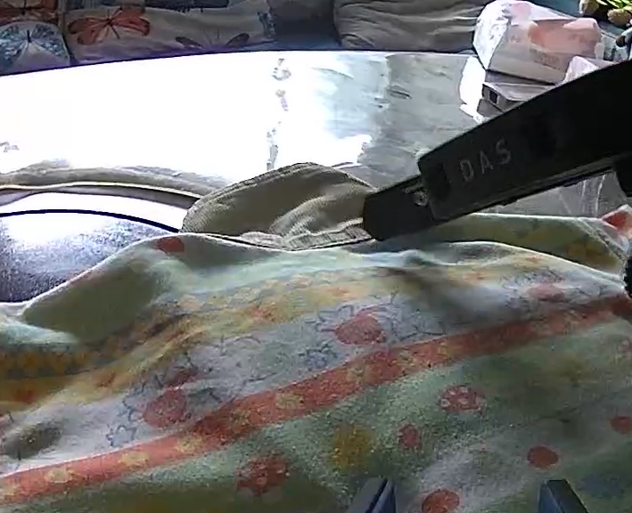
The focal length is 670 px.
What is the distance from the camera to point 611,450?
0.167 m

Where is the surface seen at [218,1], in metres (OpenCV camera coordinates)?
(-0.298, -0.711, 1.759)

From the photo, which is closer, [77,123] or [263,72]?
[77,123]

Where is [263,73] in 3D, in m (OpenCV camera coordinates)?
(-0.045, -0.142, 0.504)

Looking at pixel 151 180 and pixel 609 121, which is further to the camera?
pixel 151 180

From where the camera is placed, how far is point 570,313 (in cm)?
21.2

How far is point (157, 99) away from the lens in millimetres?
438

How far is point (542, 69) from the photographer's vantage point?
1.938 feet

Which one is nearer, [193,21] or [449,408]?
[449,408]

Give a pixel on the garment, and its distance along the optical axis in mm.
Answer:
(303,387), 184 mm

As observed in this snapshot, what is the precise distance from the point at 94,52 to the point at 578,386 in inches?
64.65

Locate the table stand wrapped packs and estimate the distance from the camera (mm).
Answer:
(535, 36), 587 mm

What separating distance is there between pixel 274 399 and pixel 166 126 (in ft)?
0.853

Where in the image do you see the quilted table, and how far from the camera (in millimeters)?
[151, 111], 416 millimeters

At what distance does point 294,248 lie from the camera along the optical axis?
0.252m

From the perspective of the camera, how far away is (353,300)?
21.6 centimetres

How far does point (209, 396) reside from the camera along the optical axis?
0.599 feet

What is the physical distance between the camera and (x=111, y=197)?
0.319m

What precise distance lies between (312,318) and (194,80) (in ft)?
1.055

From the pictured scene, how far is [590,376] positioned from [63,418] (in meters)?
0.159
